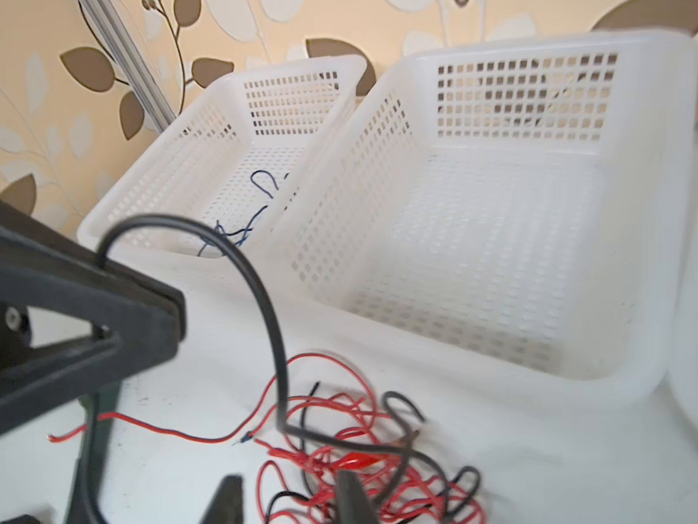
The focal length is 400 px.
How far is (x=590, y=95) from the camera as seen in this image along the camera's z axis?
0.433 meters

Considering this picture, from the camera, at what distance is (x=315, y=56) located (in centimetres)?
58.9

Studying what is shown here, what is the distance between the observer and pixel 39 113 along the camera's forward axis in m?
0.605

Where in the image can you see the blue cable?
(246, 228)

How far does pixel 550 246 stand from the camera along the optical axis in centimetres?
39.8

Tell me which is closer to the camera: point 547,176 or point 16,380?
point 16,380

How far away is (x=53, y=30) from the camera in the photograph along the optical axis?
1.991ft

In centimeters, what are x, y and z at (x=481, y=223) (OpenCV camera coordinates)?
(12.8, -3.6, 43.3)

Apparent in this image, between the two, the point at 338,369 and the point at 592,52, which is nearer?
the point at 338,369

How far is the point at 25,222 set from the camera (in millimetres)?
100

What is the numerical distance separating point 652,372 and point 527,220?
0.744ft

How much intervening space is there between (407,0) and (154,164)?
37.0cm

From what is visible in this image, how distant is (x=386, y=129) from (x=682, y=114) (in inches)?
9.62

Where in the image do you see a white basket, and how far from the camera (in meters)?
(284,72), 0.574 meters

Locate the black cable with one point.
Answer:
(275, 352)

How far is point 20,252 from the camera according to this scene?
90 mm

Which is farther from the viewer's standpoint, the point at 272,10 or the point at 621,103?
the point at 272,10

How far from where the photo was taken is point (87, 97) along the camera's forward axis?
673 mm

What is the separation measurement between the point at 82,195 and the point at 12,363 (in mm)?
716

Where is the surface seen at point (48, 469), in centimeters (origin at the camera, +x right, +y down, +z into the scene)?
(-30.6, 19.7, 36.6)
